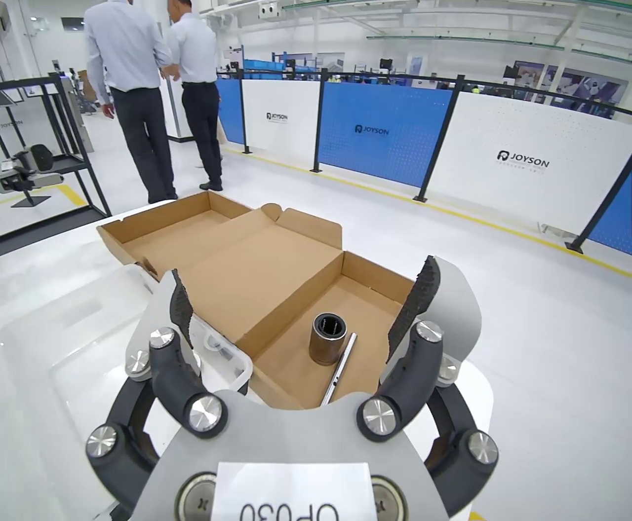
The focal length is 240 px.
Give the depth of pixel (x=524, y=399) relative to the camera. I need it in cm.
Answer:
95.7 centimetres
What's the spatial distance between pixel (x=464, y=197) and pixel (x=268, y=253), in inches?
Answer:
106.2 inches
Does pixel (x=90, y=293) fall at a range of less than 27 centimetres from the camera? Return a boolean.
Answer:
false
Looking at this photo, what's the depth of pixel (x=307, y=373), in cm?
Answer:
36.6 centimetres
